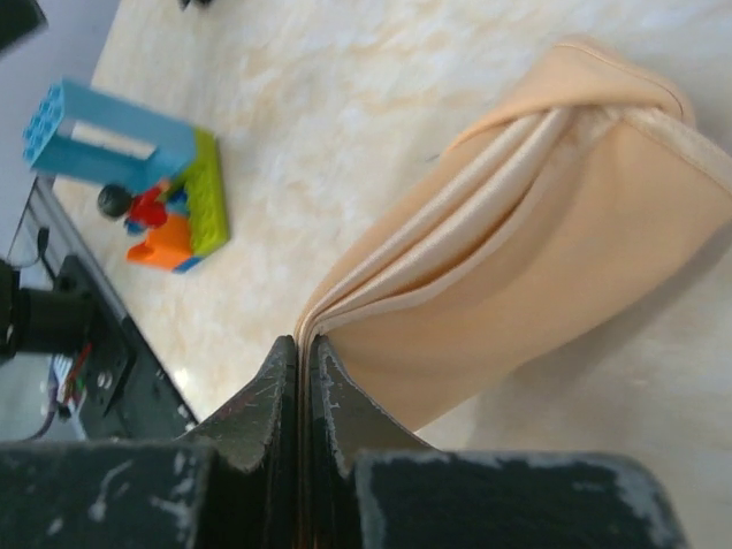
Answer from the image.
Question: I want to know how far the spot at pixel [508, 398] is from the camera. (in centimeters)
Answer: 22

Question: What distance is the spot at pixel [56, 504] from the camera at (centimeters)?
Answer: 3

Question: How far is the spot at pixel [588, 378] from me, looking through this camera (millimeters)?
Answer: 201

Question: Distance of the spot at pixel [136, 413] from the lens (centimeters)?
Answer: 39

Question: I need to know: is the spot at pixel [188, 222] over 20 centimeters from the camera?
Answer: Yes.

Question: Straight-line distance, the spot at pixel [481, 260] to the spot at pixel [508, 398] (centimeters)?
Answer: 9

